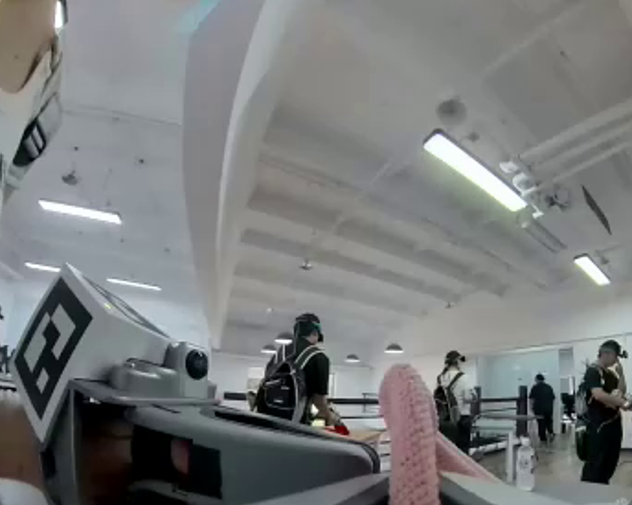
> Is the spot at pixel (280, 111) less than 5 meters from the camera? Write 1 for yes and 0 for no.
1
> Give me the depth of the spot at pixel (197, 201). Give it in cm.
189.7
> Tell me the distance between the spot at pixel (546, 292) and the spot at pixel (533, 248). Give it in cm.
165.1
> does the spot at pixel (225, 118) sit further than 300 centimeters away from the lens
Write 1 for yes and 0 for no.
0
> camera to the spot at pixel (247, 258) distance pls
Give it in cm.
527.0
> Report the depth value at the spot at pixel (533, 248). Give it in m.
3.617
